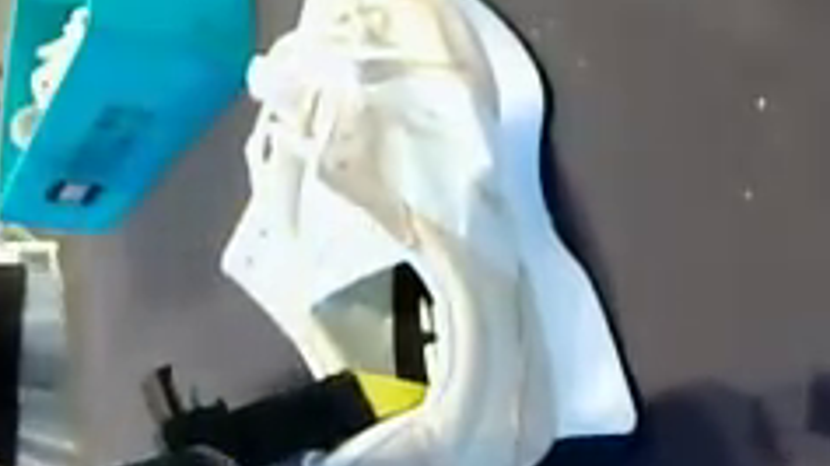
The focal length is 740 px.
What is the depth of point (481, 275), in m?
0.259
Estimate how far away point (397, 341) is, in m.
0.314
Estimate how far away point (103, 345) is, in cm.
74.1
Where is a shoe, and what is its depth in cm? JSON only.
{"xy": [393, 152], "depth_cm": 27.0}
